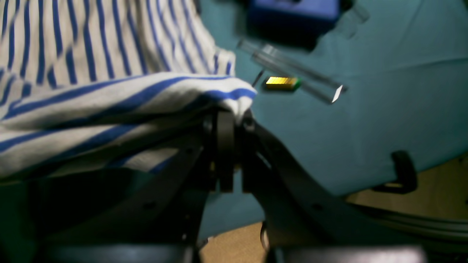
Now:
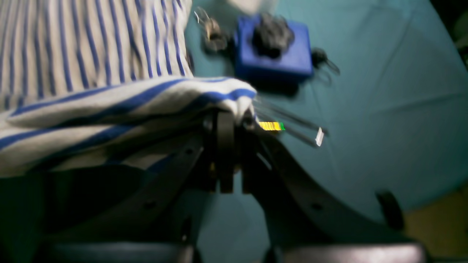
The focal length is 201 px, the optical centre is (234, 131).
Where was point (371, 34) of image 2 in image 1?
out of view
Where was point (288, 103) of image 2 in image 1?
[306, 56]
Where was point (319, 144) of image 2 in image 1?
[334, 101]
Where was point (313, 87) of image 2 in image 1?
[335, 37]
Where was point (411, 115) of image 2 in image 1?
[434, 74]
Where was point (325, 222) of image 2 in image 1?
on the gripper
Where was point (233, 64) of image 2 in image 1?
[245, 8]
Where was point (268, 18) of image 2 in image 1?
out of view
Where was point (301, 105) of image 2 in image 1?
[320, 57]
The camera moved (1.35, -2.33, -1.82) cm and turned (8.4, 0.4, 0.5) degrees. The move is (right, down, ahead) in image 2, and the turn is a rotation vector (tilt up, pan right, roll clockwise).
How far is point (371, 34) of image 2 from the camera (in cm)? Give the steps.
In image 1: out of view, so can't triangulate
Depth by eye ≈ 45.9 cm
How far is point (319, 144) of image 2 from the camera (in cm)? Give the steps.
In image 1: (334, 101)
Lens distortion: small
Corrected for the turn = (334, 101) rotated by (-8.4, -0.4, -0.5) degrees = (331, 130)
Shift in y = 130 - 144 = -14 px
Pixels from centre = 130 - 131 = -1 px
Depth = (focal length × move down - pixels from centre × move ahead) / shift = (201 × (-2.33) - (-1) × (-1.82)) / (-14) = (-468.33 - 1.82) / (-14) = -470.15 / (-14) = 33.6 cm
